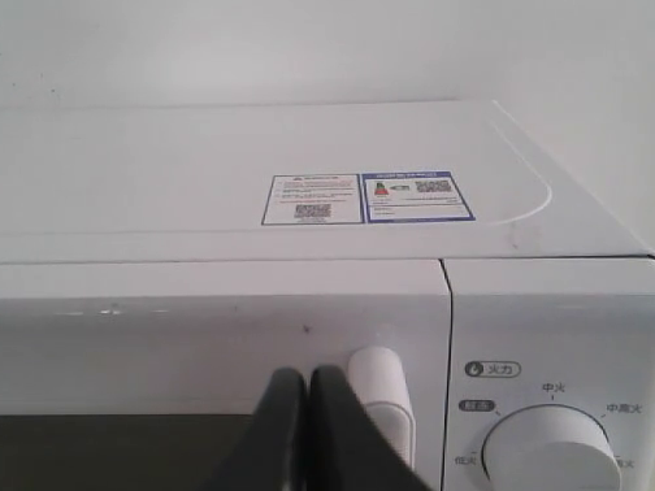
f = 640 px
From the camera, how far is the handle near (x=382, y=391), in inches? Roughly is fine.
8 inches
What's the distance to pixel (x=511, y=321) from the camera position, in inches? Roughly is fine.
9 inches
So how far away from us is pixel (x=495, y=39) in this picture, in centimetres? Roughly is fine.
50 centimetres
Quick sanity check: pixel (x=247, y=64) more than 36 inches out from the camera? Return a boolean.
false
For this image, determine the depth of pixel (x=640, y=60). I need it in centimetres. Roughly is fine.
51 centimetres
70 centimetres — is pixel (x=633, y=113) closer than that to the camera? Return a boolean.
true
